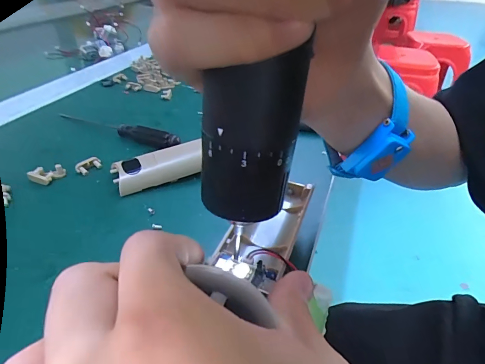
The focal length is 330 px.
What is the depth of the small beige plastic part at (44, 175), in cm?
24.6
